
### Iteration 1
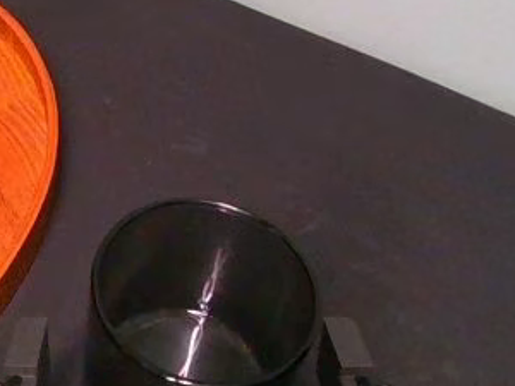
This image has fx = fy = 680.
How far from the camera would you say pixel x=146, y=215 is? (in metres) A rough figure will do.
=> Roughly 0.21 metres
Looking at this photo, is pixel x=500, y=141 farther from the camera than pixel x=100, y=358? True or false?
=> True

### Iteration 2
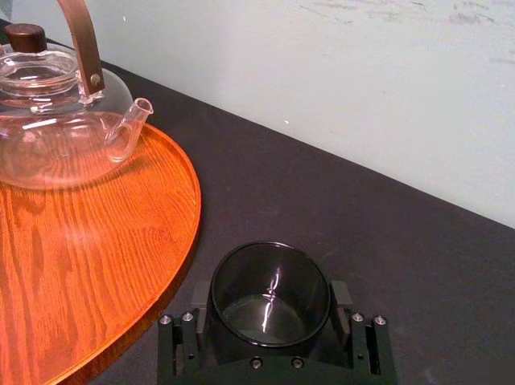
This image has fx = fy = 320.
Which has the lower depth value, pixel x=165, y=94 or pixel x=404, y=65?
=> Pixel x=404, y=65
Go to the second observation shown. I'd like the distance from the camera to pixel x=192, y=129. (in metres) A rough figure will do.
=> Roughly 0.40 metres
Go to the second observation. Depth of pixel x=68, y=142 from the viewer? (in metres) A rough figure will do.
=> Roughly 0.26 metres
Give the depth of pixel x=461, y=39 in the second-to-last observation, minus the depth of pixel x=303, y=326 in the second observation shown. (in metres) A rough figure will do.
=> 0.20 metres
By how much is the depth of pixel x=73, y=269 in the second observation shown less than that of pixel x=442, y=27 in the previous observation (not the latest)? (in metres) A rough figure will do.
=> 0.16 metres
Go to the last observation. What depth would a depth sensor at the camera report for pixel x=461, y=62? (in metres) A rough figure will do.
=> Roughly 0.28 metres
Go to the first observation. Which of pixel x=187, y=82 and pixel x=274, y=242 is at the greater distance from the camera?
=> Pixel x=187, y=82
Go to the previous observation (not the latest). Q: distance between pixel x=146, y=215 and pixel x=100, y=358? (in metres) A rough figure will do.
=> Roughly 0.05 metres
